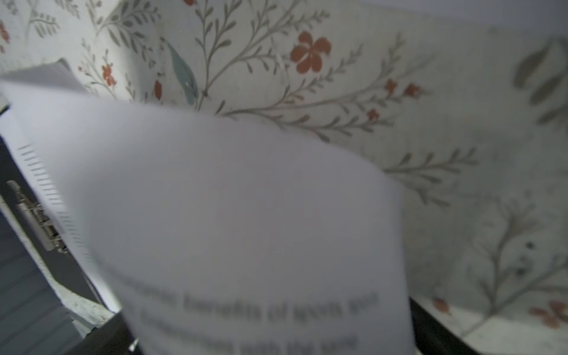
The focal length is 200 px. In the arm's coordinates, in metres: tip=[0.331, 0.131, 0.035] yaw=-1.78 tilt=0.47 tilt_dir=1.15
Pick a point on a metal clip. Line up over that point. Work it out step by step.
Metal clip: at (40, 223)
Spot straight below the gripper: (291, 250)
Offset right in the picture ≈ -0.356 m
Offset up in the picture ≈ -0.079 m (measured parallel to the ground, though from here the point appears above the landing spot)
Picture right, in the arm's axes = (cos(yaw), sin(yaw)) = (cos(-1.78), sin(-1.78)) = (-0.208, -0.978)
Picture up, in the arm's axes = (-sin(yaw), cos(yaw)) = (0.978, -0.208)
Move = offset right × picture right + offset up × picture up = -0.356 × (-0.208, -0.978) + (-0.079) × (0.978, -0.208) = (-0.003, 0.365) m
Goal = tip + move = (0.331, 0.131) + (-0.003, 0.365) = (0.328, 0.496) m
Distance to move = √((-0.003)² + 0.365²) = 0.365 m
Lined up before moving (within 0.02 m)? 0.365 ≥ 0.02, so no
